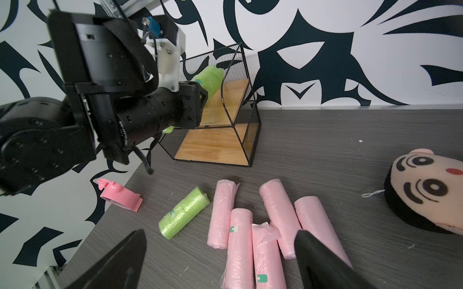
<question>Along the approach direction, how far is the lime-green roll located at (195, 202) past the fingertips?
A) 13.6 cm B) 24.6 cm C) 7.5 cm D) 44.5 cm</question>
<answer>B</answer>
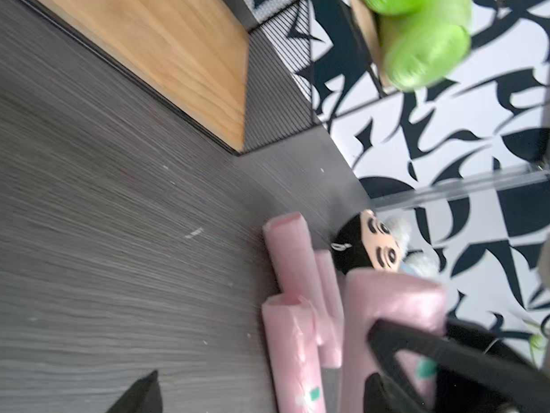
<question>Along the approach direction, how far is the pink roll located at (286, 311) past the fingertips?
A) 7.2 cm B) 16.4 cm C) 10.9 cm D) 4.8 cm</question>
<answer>B</answer>
